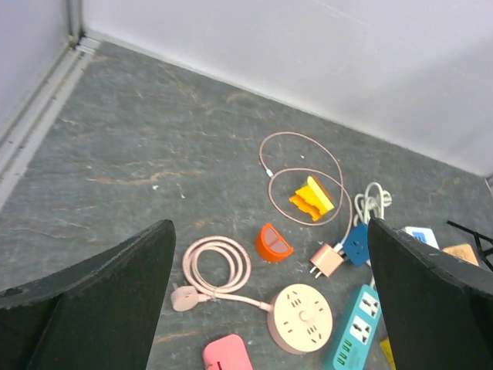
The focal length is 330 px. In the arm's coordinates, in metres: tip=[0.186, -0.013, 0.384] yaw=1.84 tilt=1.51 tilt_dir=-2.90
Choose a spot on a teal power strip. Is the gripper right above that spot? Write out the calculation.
Teal power strip: pixel (352, 338)
Spot straight below the gripper: (160, 357)
Offset right in the image ≈ 0.281 m
Offset up in the image ≈ 0.038 m
Image right, in the arm's axes = (cos(yaw), sin(yaw)) = (cos(1.84), sin(1.84)) = (-0.266, 0.964)
Image up, in the arm's axes = (-sin(yaw), cos(yaw)) = (-0.964, -0.266)
Move = offset right × image right + offset up × image up = 0.281 × (-0.266, 0.964) + 0.038 × (-0.964, -0.266) = (-0.111, 0.261) m
Goal = tip + move = (0.186, -0.013) + (-0.111, 0.261) = (0.075, 0.248) m
Length of the move = √((-0.111)² + 0.261²) = 0.284 m
Lined up (within 0.02 m)? 0.284 ≥ 0.02, so no
